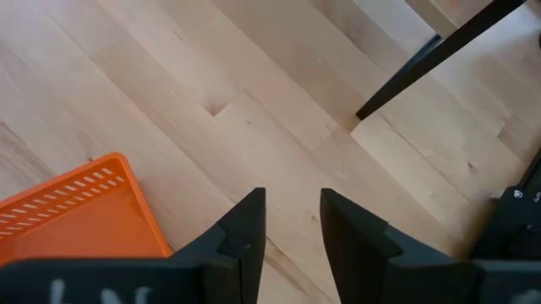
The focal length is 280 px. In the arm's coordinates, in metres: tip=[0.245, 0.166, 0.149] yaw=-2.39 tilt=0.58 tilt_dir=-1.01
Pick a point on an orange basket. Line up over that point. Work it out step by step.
Orange basket: at (81, 216)
Spot straight below the gripper: (259, 206)
Offset right in the image: about -0.160 m
Offset up in the image: about -0.010 m
Image right, in the arm's axes = (cos(yaw), sin(yaw)) = (cos(-2.39), sin(-2.39)) = (-0.731, -0.683)
Image up, in the arm's axes = (-sin(yaw), cos(yaw)) = (0.683, -0.731)
Move = offset right * image right + offset up * image up = -0.160 * (-0.731, -0.683) + (-0.010) * (0.683, -0.731) = (0.110, 0.117) m
New position = tip + move = (0.245, 0.166) + (0.110, 0.117) = (0.355, 0.283) m
Distance to move = sqrt(0.110^2 + 0.117^2) = 0.161 m
Already lined up (within 0.02 m)? 0.161 >= 0.02, so no
